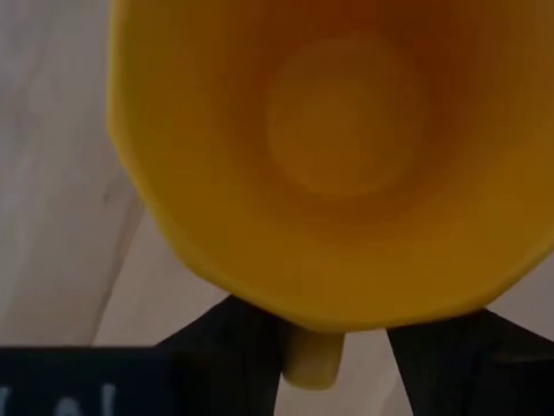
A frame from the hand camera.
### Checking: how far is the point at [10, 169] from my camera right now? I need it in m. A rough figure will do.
It's 0.18 m away.

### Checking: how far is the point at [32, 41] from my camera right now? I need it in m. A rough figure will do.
It's 0.17 m away.

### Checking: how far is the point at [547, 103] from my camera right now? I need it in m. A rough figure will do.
It's 0.07 m away.

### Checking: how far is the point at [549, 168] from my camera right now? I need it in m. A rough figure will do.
It's 0.07 m away.

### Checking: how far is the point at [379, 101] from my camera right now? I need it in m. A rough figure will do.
It's 0.12 m away.

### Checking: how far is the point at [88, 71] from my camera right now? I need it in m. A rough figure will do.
It's 0.16 m away.

